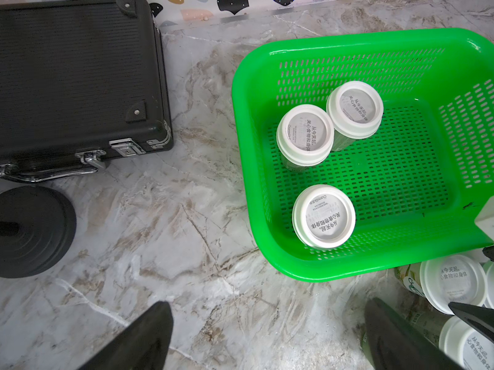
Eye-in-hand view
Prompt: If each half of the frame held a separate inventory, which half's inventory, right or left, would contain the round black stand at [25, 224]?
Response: left

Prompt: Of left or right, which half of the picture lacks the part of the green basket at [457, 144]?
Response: left

